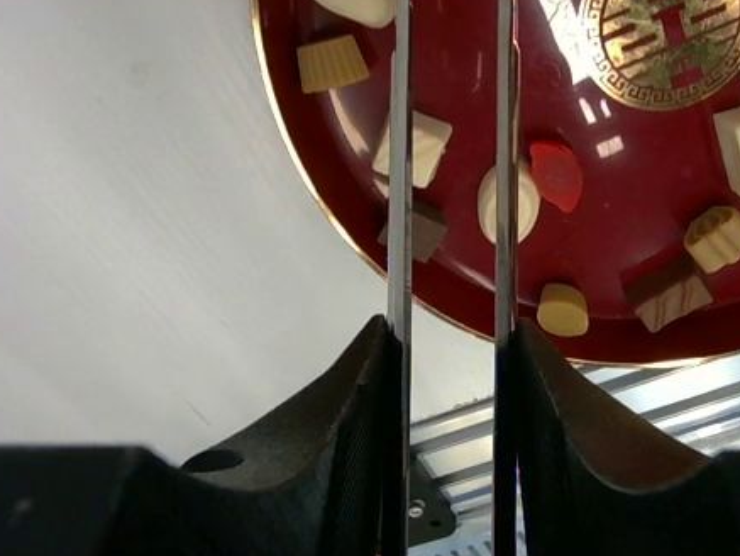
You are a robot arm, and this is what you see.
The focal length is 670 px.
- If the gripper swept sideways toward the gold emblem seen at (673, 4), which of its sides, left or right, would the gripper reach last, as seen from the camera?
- Right
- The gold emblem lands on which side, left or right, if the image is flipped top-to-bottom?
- Right
